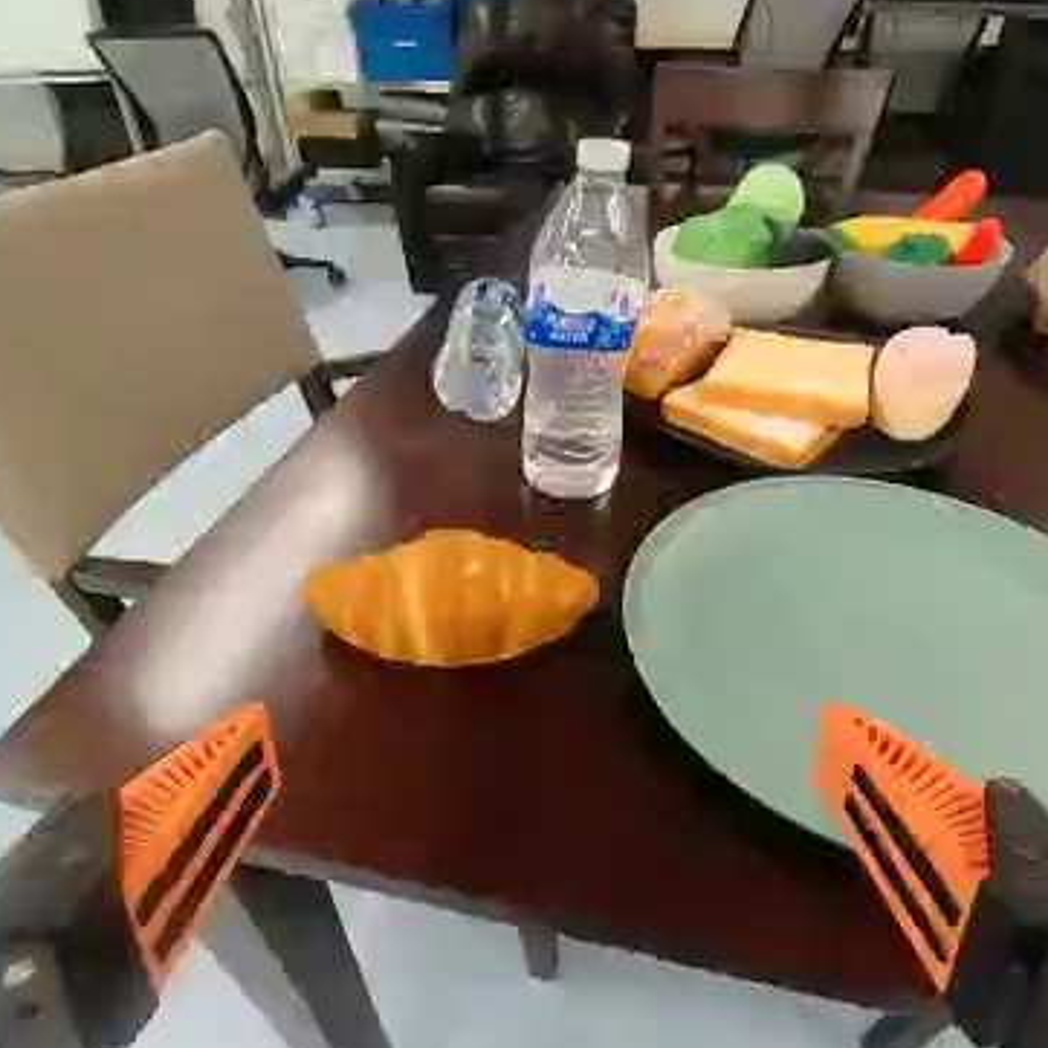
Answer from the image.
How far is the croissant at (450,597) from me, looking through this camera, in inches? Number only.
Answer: 12.3
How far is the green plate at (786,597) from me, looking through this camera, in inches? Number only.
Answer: 14.0
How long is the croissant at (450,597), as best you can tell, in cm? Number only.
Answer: 14.0
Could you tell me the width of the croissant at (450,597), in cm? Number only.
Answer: 6.4
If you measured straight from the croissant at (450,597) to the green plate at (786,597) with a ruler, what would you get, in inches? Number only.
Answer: 6.8
